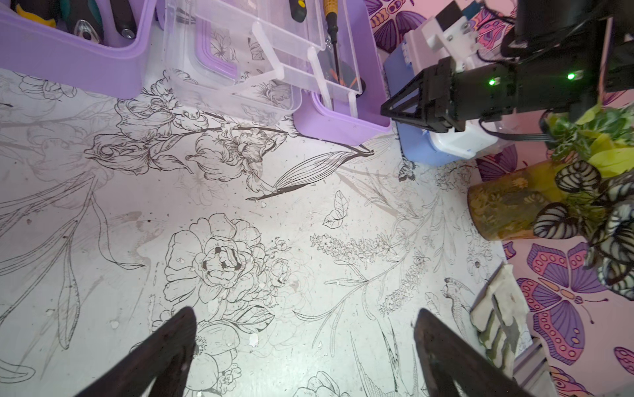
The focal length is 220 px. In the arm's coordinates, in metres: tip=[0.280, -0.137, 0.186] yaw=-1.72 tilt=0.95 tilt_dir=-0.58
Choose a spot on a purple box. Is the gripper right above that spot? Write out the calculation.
Purple box: pixel (45, 61)
Going straight down, the gripper lands at: (222, 300)
Error right in the picture ≈ -0.178 m
Error up in the picture ≈ 0.185 m
Picture right, in the arm's axes = (cos(yaw), sin(yaw)) = (cos(-1.72), sin(-1.72)) = (-0.149, -0.989)
Picture up, in the arm's axes = (-sin(yaw), cos(yaw)) = (0.989, -0.149)
Move = error right × picture right + error up × picture up = -0.178 × (-0.149, -0.989) + 0.185 × (0.989, -0.149) = (0.209, 0.148) m
Target = tip + move = (0.280, -0.137) + (0.209, 0.148) = (0.489, 0.011) m
Length of the move = √(0.209² + 0.148²) = 0.256 m
Lined up (within 0.02 m)? 0.256 ≥ 0.02, so no
